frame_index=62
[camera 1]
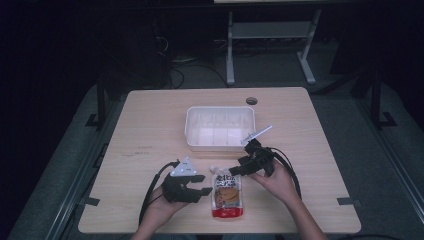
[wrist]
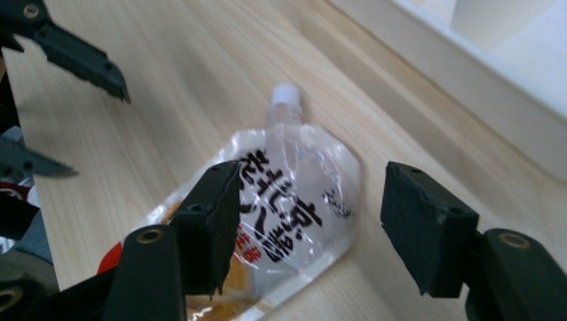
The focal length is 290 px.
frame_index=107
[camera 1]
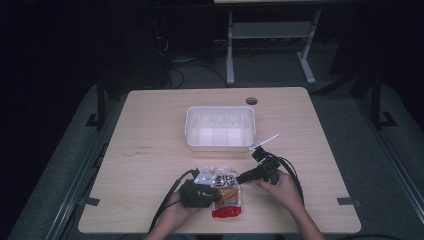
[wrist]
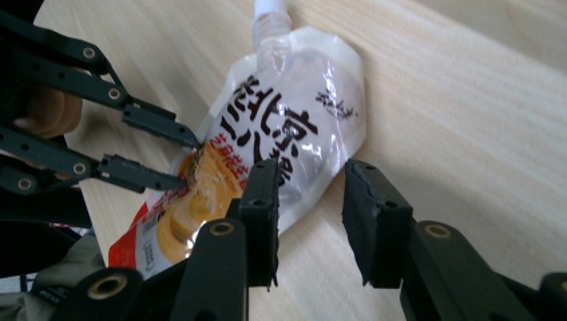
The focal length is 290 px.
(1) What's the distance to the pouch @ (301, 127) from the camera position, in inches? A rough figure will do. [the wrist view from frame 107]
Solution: 5 in.
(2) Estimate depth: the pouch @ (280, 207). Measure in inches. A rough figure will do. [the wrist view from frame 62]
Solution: 6 in.
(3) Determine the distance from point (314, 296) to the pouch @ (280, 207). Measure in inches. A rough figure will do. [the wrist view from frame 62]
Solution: 2 in.
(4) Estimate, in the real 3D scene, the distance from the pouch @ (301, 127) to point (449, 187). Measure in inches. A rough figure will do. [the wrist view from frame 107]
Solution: 2 in.
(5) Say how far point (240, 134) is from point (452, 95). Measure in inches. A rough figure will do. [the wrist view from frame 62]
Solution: 5 in.
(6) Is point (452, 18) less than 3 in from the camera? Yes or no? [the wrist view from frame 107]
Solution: No.
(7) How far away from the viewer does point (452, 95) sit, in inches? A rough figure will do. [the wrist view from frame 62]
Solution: 6 in.
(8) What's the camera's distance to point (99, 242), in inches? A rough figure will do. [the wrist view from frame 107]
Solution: 8 in.
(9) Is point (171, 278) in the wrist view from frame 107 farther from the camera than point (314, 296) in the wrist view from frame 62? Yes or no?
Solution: No.
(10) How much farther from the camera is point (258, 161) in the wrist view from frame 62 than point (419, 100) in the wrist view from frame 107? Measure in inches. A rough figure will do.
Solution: 2 in.
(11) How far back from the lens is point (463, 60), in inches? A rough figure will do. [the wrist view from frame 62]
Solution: 5 in.
